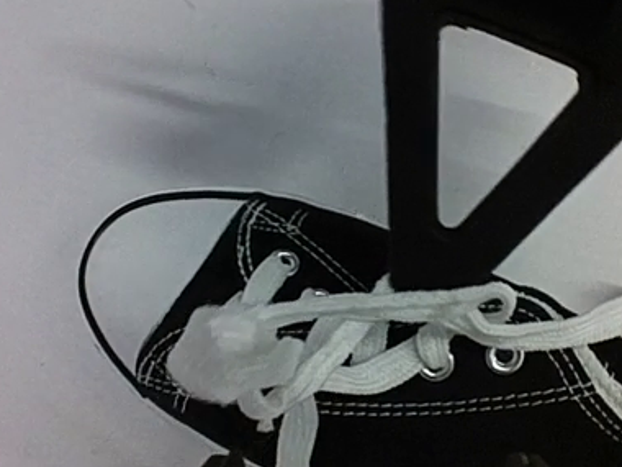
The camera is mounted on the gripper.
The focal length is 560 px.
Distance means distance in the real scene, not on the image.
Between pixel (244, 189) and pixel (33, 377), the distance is 124 millimetres.
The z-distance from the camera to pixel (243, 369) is 146 millimetres.
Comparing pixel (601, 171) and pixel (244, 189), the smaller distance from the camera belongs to pixel (601, 171).
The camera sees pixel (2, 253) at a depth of 256 millimetres.
